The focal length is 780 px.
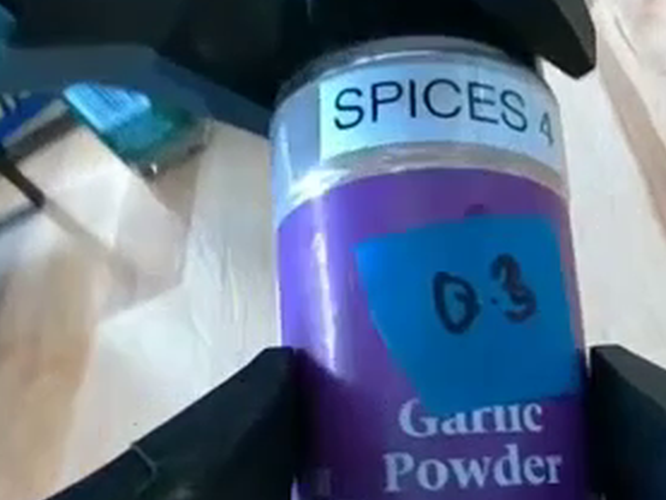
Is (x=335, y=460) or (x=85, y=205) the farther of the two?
(x=85, y=205)

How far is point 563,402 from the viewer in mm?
94

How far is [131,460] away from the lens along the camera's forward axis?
0.073 meters

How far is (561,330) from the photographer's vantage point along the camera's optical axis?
98 mm

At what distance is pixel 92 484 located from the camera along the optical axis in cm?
6.8

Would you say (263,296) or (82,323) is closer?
(263,296)

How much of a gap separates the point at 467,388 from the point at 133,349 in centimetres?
20.7

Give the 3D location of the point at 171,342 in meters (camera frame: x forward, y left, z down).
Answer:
(0.268, 0.054, 0.031)

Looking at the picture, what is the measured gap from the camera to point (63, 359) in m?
0.297

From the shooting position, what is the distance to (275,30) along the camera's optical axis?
0.134 m

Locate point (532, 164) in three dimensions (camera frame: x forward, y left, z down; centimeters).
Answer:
(10.3, -2.7, -1.1)

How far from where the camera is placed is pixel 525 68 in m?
0.110

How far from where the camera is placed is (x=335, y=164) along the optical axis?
0.334ft

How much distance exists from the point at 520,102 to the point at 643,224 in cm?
10.3

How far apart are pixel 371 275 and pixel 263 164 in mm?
215

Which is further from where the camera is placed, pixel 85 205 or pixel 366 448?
pixel 85 205

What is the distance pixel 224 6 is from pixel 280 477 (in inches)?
3.20
